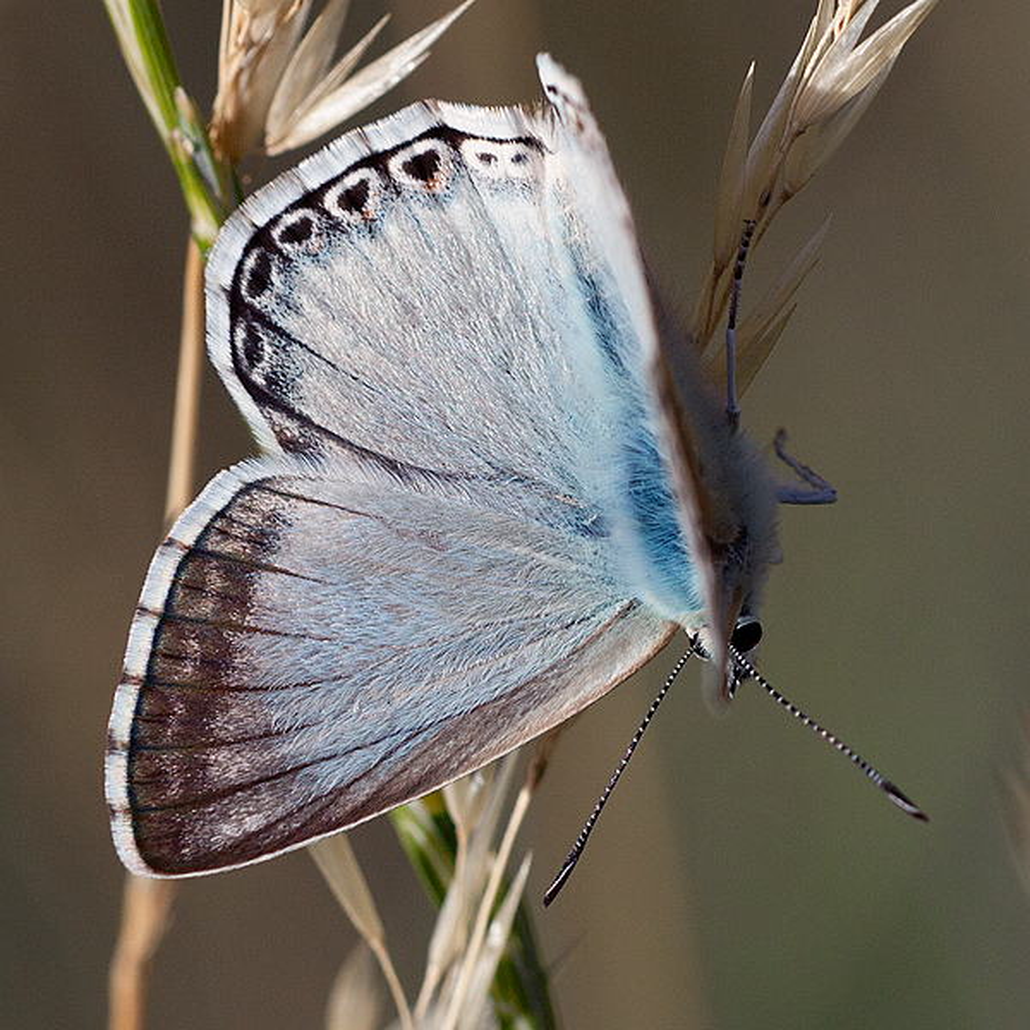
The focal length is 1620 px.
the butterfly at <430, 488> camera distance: 42 mm.
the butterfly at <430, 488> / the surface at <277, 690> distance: 7 mm.
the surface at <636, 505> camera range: 40 mm.
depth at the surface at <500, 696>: 40 mm.
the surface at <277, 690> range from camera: 38 mm.
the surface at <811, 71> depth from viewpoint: 36 mm.
